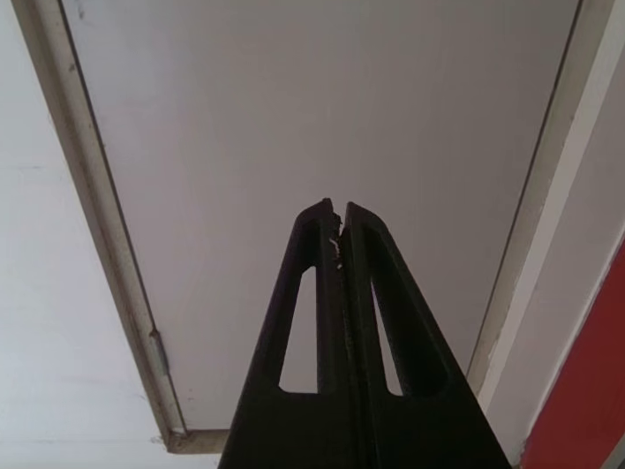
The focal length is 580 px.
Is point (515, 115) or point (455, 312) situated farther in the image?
point (455, 312)

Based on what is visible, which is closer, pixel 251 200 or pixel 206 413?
pixel 251 200

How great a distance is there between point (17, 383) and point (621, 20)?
0.95 meters

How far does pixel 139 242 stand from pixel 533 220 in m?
0.51

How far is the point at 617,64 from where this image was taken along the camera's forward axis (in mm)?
587

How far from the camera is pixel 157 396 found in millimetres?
968

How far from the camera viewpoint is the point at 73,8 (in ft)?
1.79

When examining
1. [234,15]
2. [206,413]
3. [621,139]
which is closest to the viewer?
[234,15]

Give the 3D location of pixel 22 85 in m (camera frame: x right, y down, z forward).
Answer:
(-0.292, -0.150, 0.566)

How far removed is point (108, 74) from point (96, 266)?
25.9 centimetres

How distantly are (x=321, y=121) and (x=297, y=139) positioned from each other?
0.04 m

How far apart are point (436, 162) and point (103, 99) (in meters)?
0.38

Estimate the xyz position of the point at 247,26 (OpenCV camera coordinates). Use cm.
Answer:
(-6.5, -20.7, 57.0)

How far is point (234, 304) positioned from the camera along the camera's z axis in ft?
2.75

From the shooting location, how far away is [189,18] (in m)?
0.56

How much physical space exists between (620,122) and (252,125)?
39.5cm

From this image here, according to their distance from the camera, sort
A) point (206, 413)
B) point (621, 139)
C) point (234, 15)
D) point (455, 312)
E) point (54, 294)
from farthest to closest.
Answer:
1. point (206, 413)
2. point (455, 312)
3. point (54, 294)
4. point (621, 139)
5. point (234, 15)

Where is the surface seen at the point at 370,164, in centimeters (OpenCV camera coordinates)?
(6.7, -8.3, 68.8)

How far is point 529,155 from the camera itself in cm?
69.2

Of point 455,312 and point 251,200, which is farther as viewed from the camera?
point 455,312

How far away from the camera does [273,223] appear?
2.424 ft

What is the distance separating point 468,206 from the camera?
738 millimetres

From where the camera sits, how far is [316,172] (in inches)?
27.23
